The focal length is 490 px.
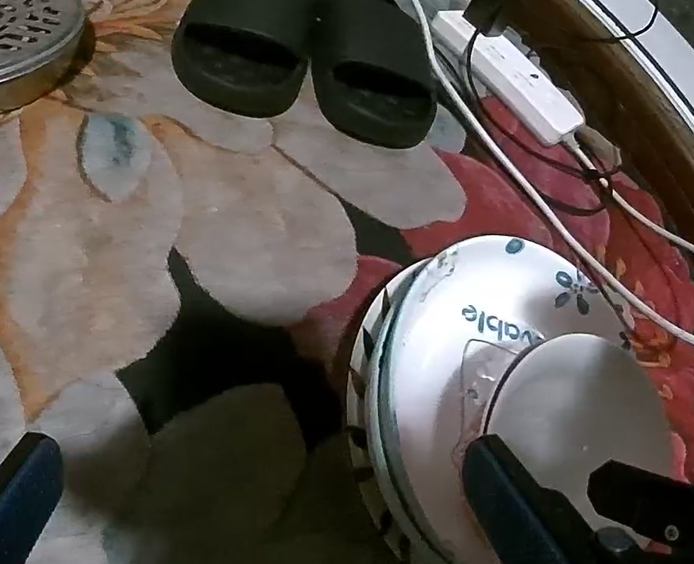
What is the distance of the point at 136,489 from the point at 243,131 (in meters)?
0.225

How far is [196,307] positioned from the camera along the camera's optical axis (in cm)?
23.7

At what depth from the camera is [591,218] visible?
16.81 inches

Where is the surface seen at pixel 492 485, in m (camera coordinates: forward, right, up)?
(0.099, 0.034, -0.044)

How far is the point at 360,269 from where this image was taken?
288 millimetres

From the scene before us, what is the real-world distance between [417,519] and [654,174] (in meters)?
0.553

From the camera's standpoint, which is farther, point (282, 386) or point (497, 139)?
point (497, 139)

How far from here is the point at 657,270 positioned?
45.2 centimetres

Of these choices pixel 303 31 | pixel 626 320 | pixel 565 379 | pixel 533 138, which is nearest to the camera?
pixel 565 379

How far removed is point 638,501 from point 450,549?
86mm

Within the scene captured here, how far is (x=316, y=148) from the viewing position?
321 mm

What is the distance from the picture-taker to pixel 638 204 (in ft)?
1.620

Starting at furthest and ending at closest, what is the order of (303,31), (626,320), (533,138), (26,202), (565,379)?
(533,138) → (626,320) → (303,31) → (26,202) → (565,379)

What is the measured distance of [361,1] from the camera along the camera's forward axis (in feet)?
1.129

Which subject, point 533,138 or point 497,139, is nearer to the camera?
point 497,139

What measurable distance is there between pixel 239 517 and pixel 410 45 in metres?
0.345

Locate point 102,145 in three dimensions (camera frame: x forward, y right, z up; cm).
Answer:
(25.8, -14.3, 8.3)

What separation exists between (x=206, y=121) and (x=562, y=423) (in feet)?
0.873

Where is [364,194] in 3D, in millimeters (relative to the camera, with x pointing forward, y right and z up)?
(318, 12, 57)

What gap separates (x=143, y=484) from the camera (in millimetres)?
189

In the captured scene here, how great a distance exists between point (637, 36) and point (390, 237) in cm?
49.9

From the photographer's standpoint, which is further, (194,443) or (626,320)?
(626,320)

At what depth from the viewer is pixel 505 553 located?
0.089 m
